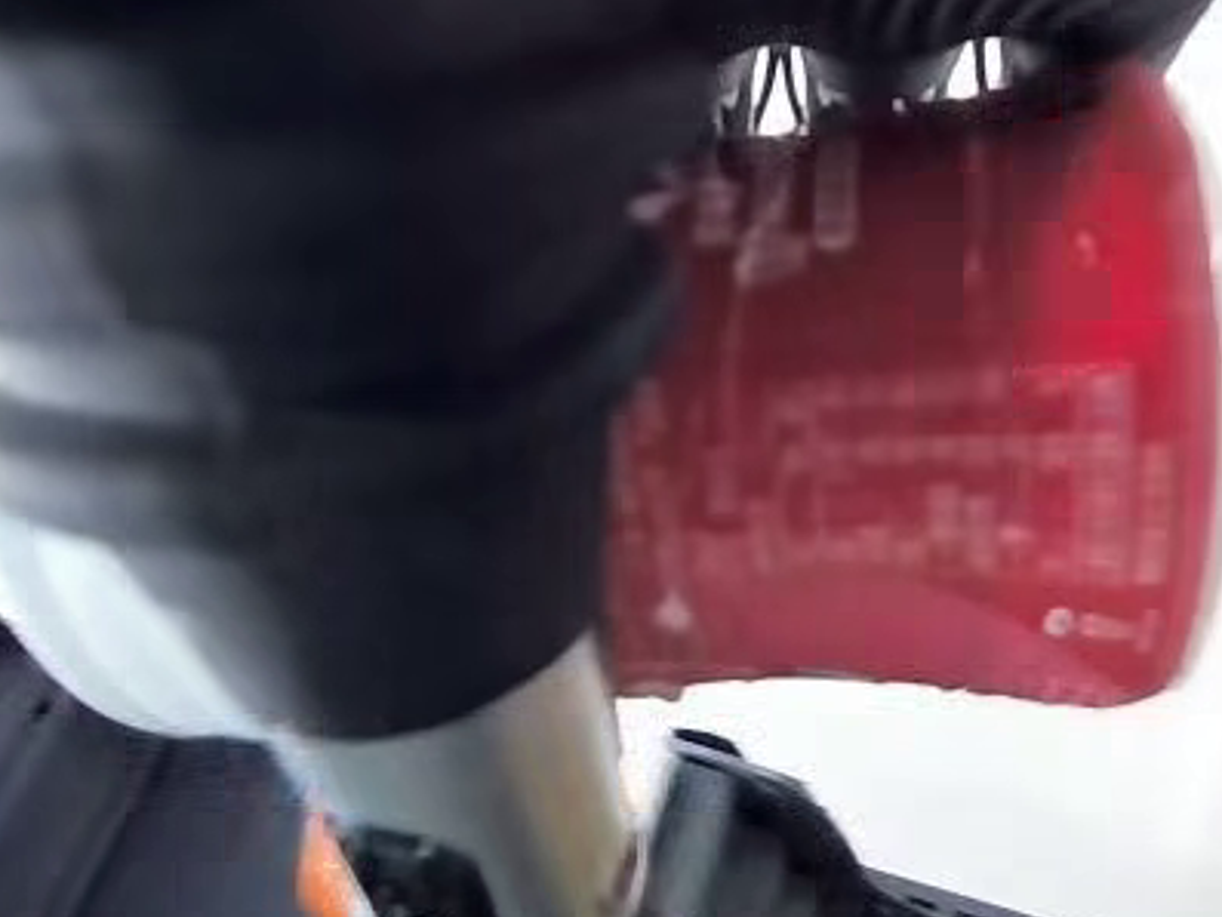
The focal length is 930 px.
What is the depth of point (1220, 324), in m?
0.078
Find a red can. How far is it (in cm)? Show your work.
Pixel: (964, 441)
Edges: (913, 681), (925, 93)
Size in the image = √((925 - 913)² + (681 - 93)²) = 588 px
Physical size ≈ 5.6 cm
Depth = focal length · physical size / size in the image = 930 · 5.6 / 588 = 8.9 cm
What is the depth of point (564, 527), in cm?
6.6
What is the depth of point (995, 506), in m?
0.082
